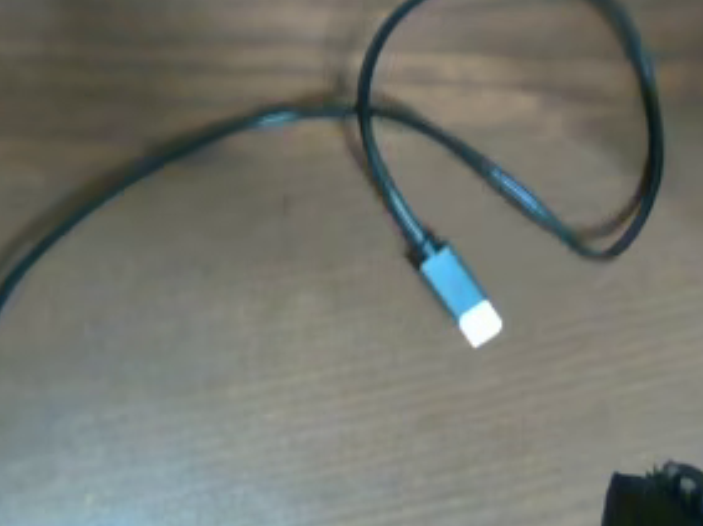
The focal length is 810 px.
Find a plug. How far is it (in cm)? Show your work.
Location: (445, 274)
Edges: (430, 252), (490, 337)
Size in pixels = sqrt((490 - 430)^2 + (337 - 252)^2) = 104 px
Real size: about 4.0 cm
Distance = focal length * real size / size in pixels = 810 * 4.0 / 104 = 31.2 cm
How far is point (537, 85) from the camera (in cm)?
33.5
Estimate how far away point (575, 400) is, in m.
0.310
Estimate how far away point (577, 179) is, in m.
0.330
